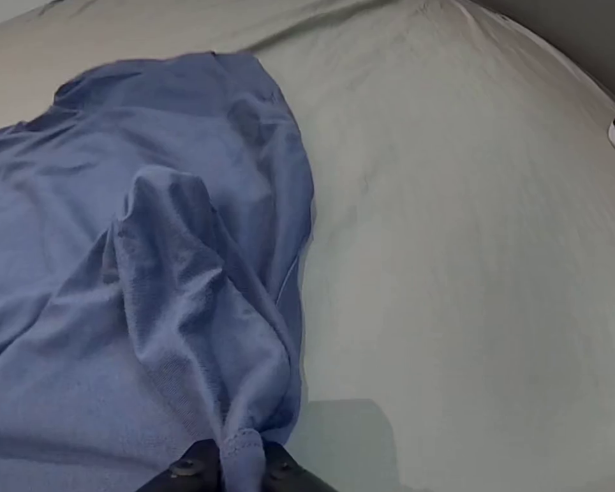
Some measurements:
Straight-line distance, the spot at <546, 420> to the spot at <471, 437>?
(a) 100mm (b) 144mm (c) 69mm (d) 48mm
d
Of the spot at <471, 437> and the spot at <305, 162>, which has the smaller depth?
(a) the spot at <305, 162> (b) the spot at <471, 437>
b
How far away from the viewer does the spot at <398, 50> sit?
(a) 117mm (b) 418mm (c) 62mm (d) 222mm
b
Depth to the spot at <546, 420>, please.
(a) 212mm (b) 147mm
b
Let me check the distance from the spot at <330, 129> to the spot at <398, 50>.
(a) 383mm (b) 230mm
b
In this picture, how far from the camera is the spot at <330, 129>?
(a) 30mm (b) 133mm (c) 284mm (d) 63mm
c
